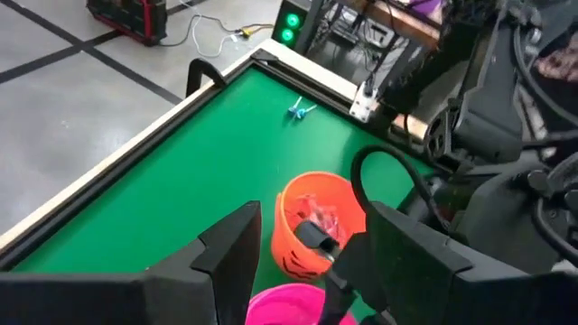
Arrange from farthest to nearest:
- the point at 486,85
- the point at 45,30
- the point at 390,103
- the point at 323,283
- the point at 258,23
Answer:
1. the point at 258,23
2. the point at 45,30
3. the point at 390,103
4. the point at 323,283
5. the point at 486,85

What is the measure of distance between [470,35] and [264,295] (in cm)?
44.5

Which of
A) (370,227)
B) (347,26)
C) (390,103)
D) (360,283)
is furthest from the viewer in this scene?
(347,26)

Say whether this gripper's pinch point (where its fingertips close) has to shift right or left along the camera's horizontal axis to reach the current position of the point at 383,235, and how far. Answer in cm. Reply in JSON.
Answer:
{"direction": "right", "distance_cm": 1.8}

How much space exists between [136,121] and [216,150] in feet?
4.314

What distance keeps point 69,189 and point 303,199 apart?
0.351 m

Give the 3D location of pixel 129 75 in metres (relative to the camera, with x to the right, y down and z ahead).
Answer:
(-1.030, -0.574, 1.857)

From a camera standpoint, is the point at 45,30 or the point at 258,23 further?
the point at 258,23

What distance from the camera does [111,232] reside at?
41.6 cm

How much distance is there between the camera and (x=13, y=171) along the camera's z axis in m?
1.268

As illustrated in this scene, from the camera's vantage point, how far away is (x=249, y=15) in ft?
9.540

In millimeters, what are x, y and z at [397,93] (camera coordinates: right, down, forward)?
(240, -161, 655)

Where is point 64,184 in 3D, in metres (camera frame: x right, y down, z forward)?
(-1.015, 0.087, 1.299)

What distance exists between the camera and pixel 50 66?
5.576 ft

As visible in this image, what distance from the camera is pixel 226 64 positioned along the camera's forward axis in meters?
2.275

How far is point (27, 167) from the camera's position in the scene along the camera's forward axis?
129.7 cm

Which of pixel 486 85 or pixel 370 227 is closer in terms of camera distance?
pixel 370 227

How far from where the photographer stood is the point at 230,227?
3.17 inches

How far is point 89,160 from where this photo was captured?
4.619 feet

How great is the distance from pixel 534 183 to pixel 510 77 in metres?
0.165

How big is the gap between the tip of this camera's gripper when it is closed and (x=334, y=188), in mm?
363

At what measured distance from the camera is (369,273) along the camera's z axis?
21.9 centimetres

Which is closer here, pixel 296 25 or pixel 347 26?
pixel 296 25

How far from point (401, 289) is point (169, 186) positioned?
1.546 feet

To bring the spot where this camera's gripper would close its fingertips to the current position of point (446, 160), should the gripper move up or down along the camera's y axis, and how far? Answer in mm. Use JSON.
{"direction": "up", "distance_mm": 23}

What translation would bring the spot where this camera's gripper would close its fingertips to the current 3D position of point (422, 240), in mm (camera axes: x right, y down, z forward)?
(23, 0, -37)

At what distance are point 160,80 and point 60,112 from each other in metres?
0.594
